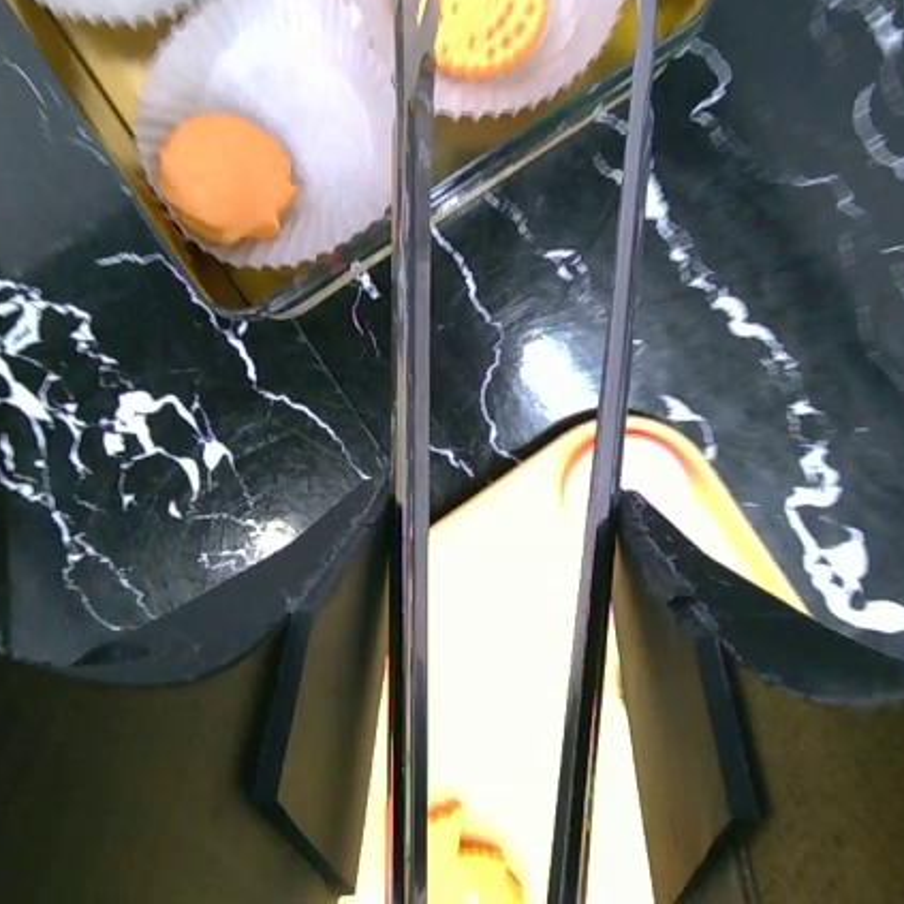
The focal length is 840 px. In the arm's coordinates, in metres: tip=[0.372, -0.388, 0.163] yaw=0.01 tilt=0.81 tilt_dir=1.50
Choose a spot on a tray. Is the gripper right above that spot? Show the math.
Tray: pixel (101, 60)
Spot straight below the gripper: (472, 429)
Offset right in the image: about -0.122 m
Offset up in the image: about 0.120 m
Image right, in the arm's axes = (cos(yaw), sin(yaw)) = (cos(0.01), sin(0.01)) = (1.000, 0.010)
Image up, in the arm's axes = (-sin(yaw), cos(yaw)) = (-0.010, 1.000)
Move = offset right * image right + offset up * image up = -0.122 * (1.000, 0.010) + 0.120 * (-0.010, 1.000) = (-0.123, 0.119) m
Target = tip + move = (0.372, -0.388) + (-0.123, 0.119) = (0.249, -0.269) m
Distance to move = sqrt((-0.123)^2 + 0.119^2) = 0.171 m
Lined up (within 0.02 m)? 0.171 >= 0.02, so no
